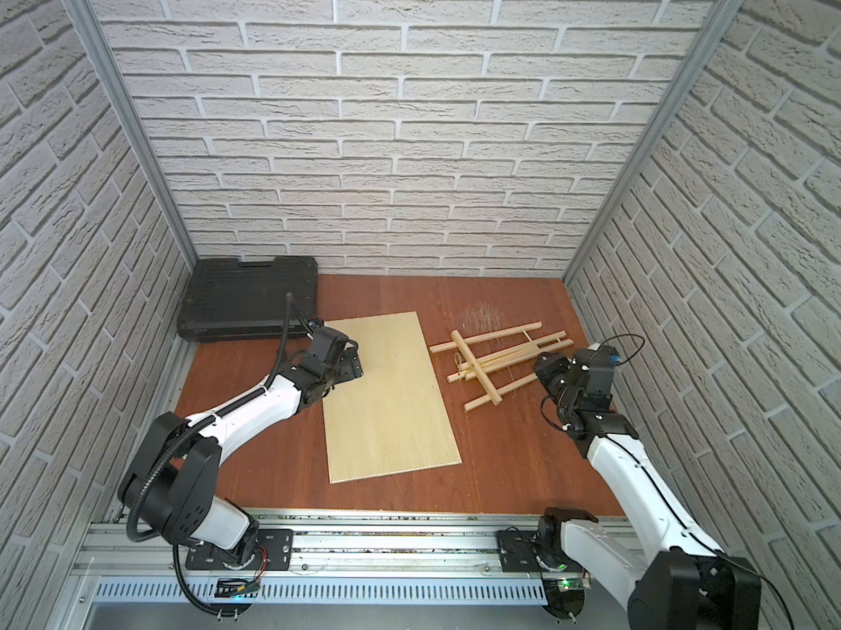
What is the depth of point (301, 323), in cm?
78.7
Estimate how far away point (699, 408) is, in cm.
77.4
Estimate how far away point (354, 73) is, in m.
0.806
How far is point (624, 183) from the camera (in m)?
0.976
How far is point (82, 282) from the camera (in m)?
0.738
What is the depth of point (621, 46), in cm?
77.2
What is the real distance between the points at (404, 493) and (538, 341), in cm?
55.9
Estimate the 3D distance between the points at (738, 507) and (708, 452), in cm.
9.8
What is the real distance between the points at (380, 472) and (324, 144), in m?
0.781
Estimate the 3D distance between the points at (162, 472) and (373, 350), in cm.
69.4
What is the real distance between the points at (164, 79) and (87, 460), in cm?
80.5
